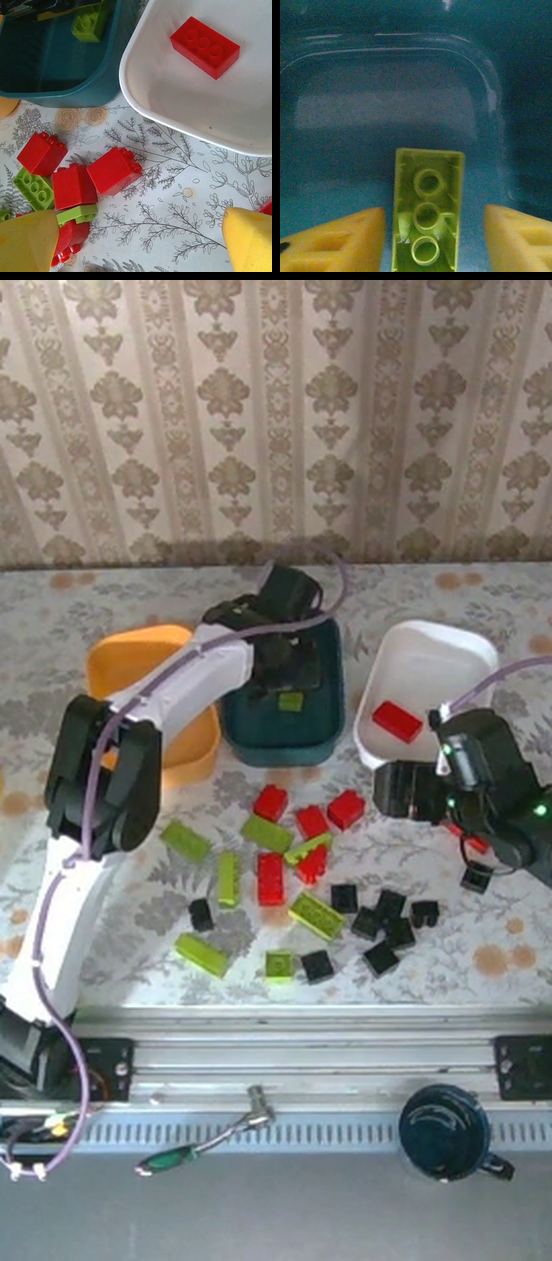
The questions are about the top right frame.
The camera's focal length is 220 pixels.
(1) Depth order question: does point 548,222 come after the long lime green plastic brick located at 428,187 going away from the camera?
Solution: No.
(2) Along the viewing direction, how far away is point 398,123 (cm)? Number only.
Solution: 12.5
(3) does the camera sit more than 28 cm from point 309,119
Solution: No.
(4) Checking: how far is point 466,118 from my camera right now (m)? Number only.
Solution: 0.127
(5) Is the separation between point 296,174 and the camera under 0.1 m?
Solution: No.
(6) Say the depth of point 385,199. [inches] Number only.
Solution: 4.9
